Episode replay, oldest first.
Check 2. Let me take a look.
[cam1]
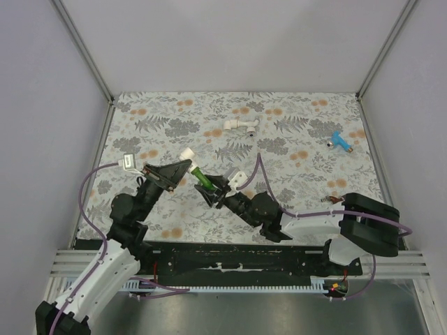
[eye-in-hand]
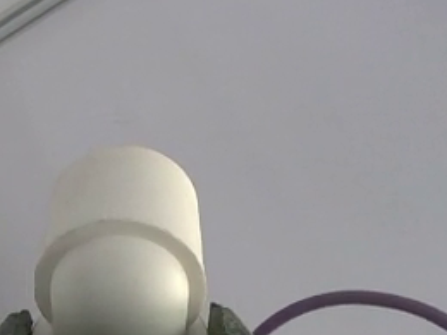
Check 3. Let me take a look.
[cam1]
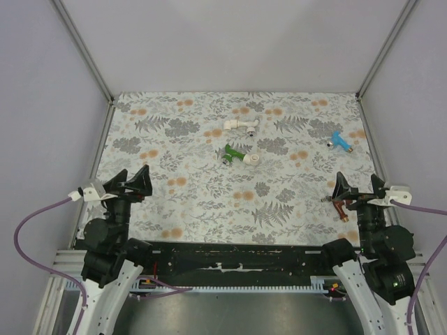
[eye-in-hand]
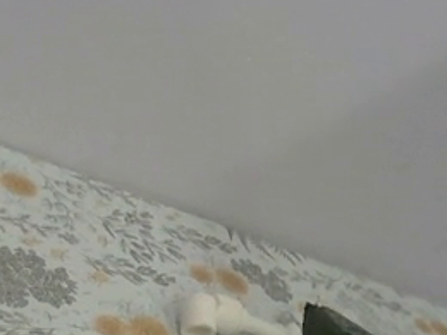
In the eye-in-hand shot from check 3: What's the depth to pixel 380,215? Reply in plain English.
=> Roughly 0.922 m from the viewpoint.
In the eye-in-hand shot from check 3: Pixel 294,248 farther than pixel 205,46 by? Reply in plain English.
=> by 0.176 m
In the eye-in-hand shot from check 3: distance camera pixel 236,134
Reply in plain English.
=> Approximately 0.809 m.
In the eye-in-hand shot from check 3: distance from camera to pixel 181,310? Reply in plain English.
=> Approximately 0.636 m.
